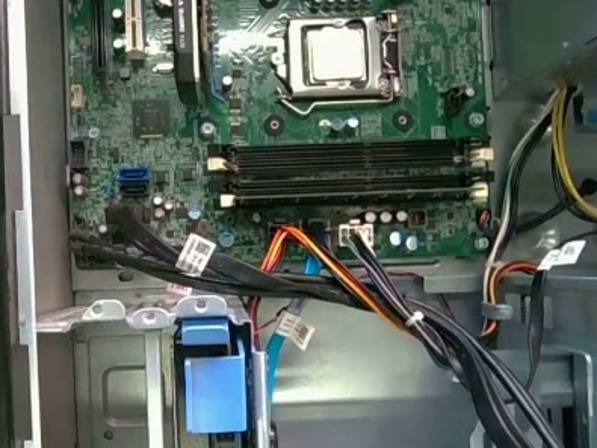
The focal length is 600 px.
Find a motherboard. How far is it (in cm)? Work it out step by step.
Position in the image: (275, 53)
Edge pixels: (68, 78), (484, 78)
Apparent size = 484 - 68 = 416 px
Real size ≈ 24.4 cm
Distance = focal length × real size / apparent size = 600 × 24.4 / 416 = 35.2 cm
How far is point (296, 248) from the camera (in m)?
0.347
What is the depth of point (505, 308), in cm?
31.5
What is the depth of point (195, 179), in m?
0.349
